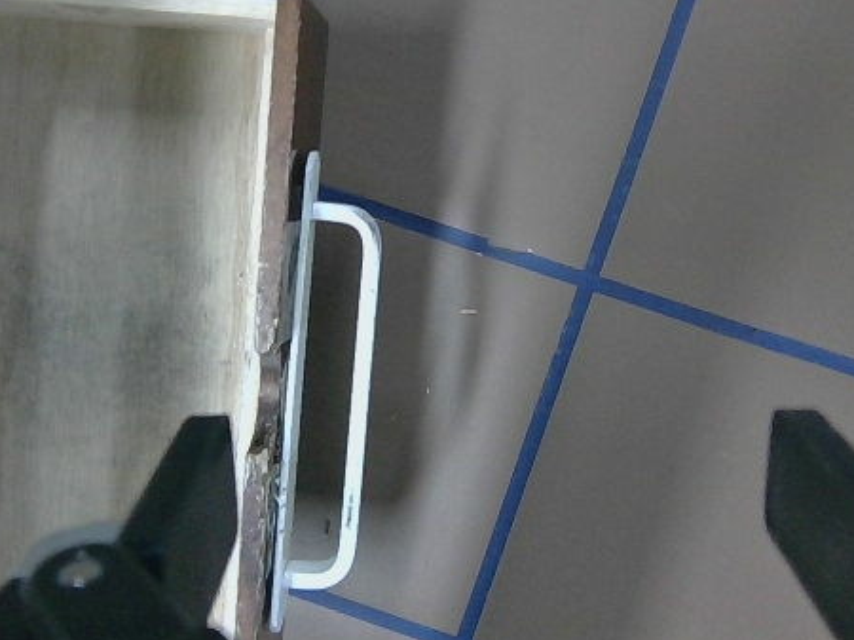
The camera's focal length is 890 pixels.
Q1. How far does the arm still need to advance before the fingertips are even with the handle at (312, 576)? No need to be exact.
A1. 28 centimeters

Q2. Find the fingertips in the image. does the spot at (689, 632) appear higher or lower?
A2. Lower

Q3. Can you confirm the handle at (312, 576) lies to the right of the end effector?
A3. No

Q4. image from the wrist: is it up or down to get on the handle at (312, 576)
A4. Down

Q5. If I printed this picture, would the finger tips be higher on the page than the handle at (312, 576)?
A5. Yes

